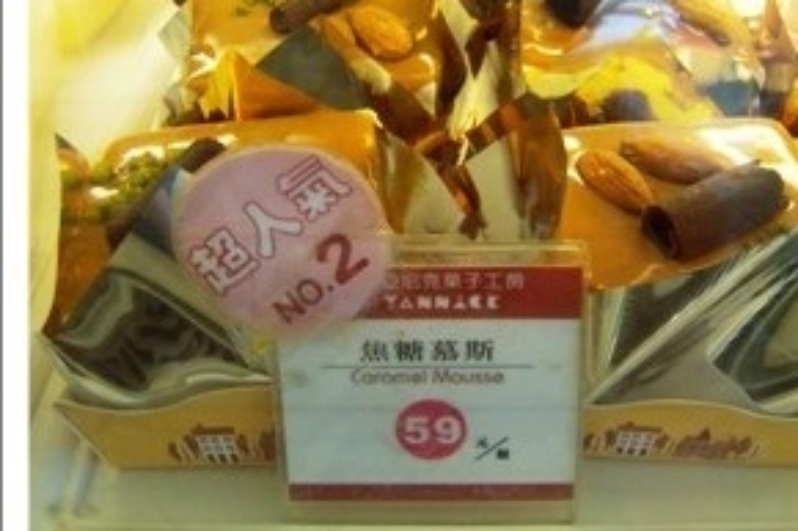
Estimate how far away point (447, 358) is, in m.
0.259
